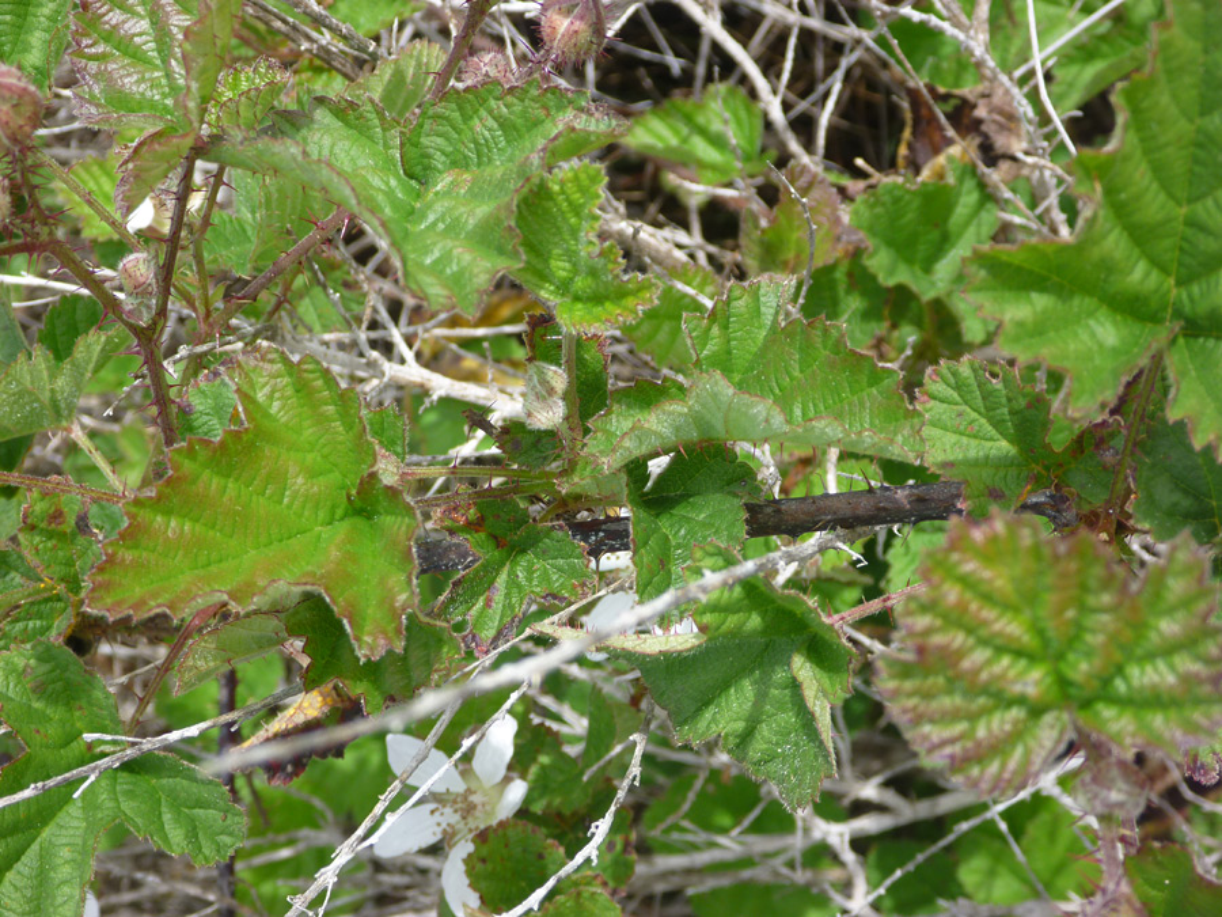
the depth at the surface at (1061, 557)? 239 millimetres.
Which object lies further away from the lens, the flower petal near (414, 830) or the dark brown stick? The flower petal.
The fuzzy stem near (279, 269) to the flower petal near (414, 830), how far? 154 millimetres.
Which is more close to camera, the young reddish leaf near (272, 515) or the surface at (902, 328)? The young reddish leaf near (272, 515).
